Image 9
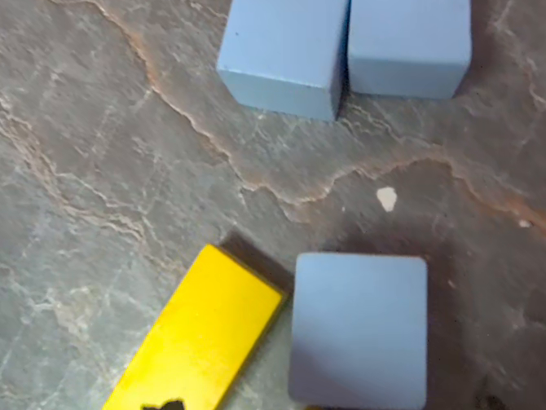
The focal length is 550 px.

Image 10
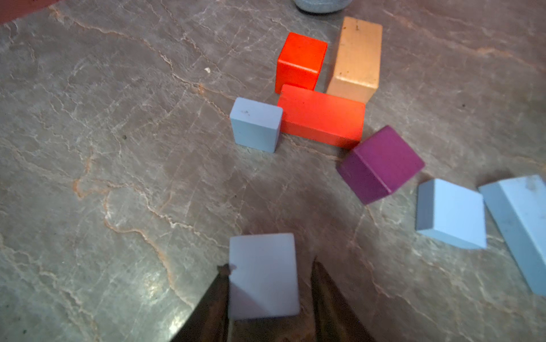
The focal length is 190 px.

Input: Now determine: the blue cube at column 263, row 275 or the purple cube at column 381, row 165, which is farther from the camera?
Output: the purple cube
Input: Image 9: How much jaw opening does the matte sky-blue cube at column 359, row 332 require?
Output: about 3.0cm
